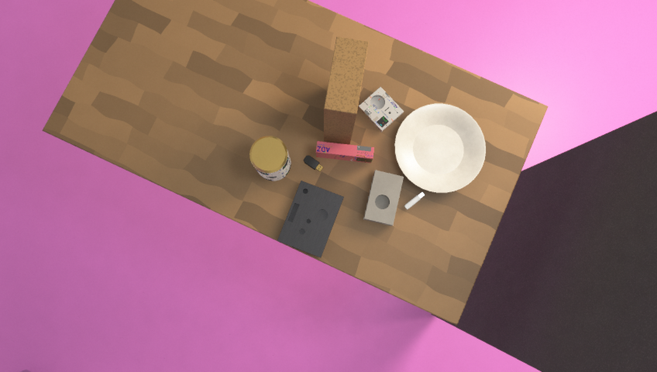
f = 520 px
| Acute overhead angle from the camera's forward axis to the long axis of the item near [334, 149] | 87 deg |
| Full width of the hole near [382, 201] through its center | 31mm |
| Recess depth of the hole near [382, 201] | 14mm |
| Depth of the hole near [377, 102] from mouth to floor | 10mm |
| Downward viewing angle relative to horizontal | 82 deg |
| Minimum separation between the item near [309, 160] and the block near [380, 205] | 108mm |
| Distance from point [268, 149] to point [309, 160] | 126mm |
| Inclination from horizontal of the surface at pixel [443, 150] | 0 deg |
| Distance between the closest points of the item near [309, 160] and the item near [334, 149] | 7mm |
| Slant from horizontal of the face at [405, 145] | 27 deg |
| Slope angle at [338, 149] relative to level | 1 deg |
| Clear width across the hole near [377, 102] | 32mm |
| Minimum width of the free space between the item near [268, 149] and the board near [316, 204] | 32mm |
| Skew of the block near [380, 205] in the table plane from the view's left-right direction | 77 deg |
